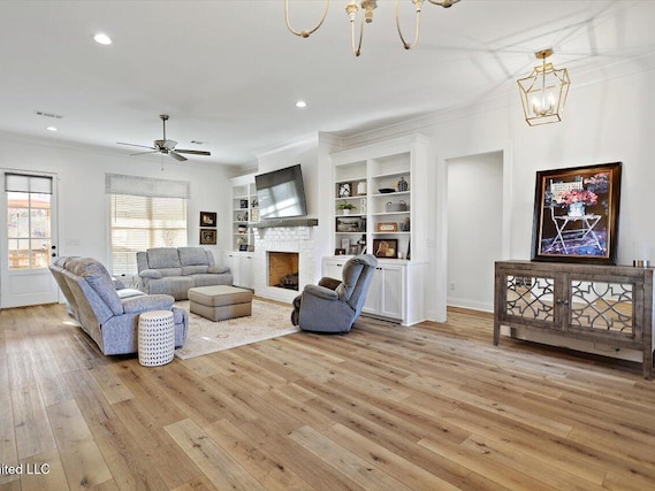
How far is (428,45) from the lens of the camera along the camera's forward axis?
3251 millimetres

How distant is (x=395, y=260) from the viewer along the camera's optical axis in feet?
16.9

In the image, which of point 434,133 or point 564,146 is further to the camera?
point 434,133

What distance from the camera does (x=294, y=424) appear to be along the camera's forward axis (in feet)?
7.78

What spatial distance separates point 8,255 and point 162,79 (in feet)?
15.1

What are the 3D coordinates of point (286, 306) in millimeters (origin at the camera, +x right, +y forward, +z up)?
(-732, 6308, -1072)

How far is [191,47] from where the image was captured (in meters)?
3.22

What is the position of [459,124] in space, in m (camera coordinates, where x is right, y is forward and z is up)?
(1.80, 4.94, 1.65)

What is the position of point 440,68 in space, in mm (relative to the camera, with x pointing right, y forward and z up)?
(1154, 3717, 1818)

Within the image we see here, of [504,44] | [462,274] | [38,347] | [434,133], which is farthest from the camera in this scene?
[462,274]

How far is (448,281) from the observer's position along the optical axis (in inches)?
252

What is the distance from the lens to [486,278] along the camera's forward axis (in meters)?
5.93

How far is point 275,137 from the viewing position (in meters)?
6.26

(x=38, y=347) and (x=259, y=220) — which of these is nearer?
(x=38, y=347)

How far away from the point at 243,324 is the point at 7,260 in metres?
4.44

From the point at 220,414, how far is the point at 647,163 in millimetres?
4440

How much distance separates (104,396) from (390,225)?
4065 millimetres

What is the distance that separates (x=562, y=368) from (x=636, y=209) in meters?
1.73

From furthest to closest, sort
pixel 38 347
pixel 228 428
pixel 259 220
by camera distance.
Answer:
pixel 259 220
pixel 38 347
pixel 228 428

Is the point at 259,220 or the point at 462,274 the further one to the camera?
the point at 259,220

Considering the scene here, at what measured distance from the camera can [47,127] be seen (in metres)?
5.51

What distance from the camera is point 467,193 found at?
6.20 meters

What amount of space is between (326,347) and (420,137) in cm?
317
